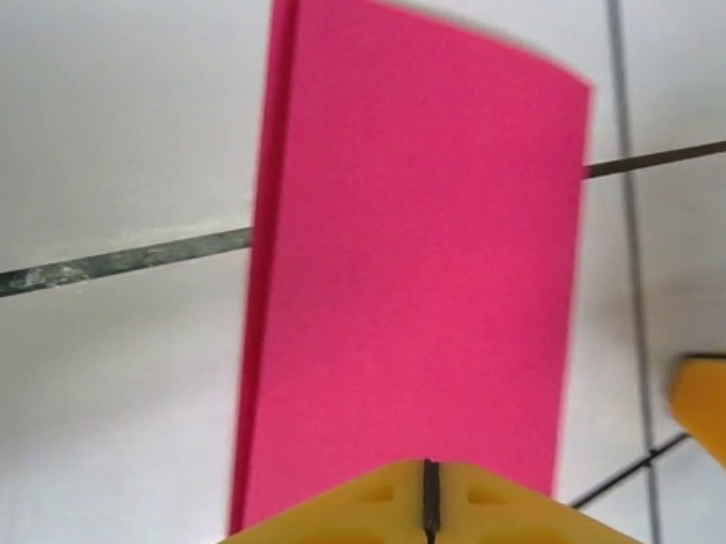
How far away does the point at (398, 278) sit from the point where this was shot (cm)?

15.3 cm.

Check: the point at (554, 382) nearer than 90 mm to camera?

No.

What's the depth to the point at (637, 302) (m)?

0.203 m.

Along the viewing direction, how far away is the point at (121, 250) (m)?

0.121 m.

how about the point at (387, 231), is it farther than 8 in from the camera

No.

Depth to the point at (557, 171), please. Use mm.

179 mm.

